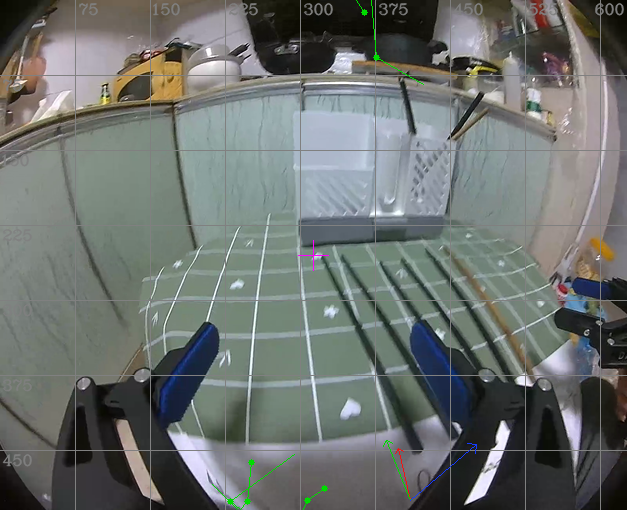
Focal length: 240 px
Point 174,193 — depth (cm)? Roughly 71.8 cm
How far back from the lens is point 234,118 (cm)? Roughly 61.4 cm
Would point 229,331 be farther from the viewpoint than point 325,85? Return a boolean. False
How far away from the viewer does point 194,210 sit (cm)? Roughly 80.2 cm
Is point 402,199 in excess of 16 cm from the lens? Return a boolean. True
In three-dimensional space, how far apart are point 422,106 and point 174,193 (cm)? Roughly 83.9 cm
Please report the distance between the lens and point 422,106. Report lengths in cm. Roughly 52.4 cm
